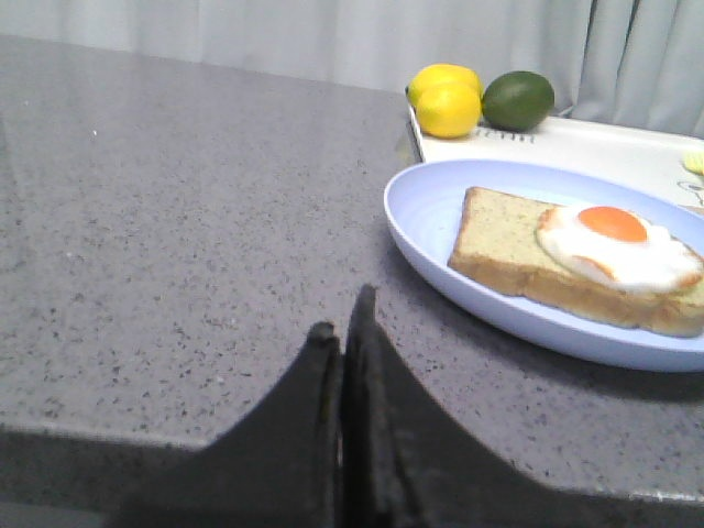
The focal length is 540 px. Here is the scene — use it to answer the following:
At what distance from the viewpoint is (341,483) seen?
3.69 inches

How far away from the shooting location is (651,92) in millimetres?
746

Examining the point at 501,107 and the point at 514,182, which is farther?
the point at 501,107

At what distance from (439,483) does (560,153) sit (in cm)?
56.5

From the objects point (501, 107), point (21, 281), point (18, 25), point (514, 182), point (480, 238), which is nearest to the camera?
point (21, 281)

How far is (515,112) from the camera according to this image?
601 millimetres

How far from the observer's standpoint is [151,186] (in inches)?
14.42

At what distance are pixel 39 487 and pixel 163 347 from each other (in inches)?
2.48

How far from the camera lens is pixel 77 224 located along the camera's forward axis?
0.306m

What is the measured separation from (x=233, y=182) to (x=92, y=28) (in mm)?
482

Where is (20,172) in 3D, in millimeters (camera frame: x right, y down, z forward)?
(-219, -44, 358)

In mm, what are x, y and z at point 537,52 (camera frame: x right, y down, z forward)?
(246, -250, 726)

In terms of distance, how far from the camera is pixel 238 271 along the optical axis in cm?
28.4

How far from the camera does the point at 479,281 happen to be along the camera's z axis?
28.4 cm

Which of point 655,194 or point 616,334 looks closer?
point 616,334

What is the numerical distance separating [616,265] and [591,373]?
60mm

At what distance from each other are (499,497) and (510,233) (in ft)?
0.872

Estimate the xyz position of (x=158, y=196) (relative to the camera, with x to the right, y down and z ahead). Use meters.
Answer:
(-0.127, -0.028, 0.354)

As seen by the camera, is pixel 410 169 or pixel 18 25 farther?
pixel 18 25

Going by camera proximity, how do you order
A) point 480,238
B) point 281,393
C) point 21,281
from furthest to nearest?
1. point 480,238
2. point 21,281
3. point 281,393

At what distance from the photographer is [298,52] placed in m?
0.733

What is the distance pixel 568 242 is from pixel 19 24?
2.522 feet

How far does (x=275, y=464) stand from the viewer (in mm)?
64
